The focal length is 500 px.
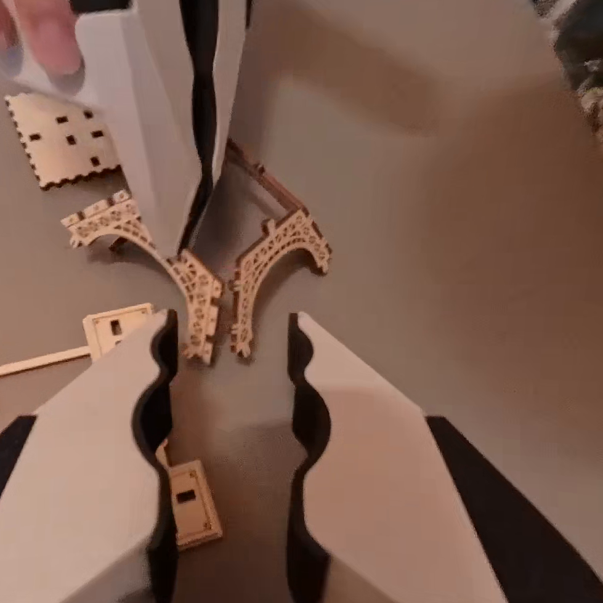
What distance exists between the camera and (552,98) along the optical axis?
29.1cm

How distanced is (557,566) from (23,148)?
8.40 inches

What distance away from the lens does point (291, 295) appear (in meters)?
0.20

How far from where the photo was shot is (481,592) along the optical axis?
0.210ft

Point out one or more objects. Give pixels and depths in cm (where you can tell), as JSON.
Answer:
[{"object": "perforated square plate", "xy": [63, 145], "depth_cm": 19.5}, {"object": "assembly", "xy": [278, 264]}]

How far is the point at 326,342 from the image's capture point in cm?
12.0

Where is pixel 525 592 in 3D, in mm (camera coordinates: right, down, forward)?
(29, 39, 65)

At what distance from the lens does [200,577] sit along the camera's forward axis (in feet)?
0.46

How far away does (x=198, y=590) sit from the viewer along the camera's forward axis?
13.7 centimetres

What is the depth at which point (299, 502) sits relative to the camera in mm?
75

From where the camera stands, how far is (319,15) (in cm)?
27.4

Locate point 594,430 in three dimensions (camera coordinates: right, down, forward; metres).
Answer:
(0.110, 0.052, 0.203)
